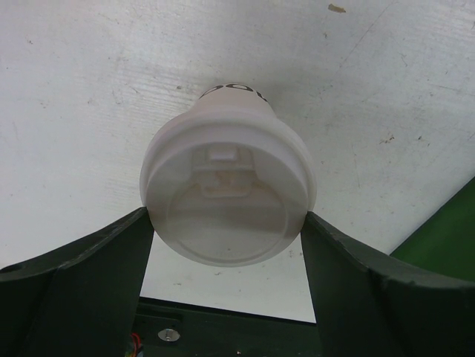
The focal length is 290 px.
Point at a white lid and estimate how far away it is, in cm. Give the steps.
Location: (228, 186)
Edge pixels: (140, 185), (315, 185)
Size in the image = 315 - 140 = 175 px
Actual size ≈ 8.1 cm
Depth = focal length · actual size / size in the image = 290 · 8.1 / 175 = 13.4 cm
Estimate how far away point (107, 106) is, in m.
0.235
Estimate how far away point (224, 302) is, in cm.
36.6
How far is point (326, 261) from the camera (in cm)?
10.4
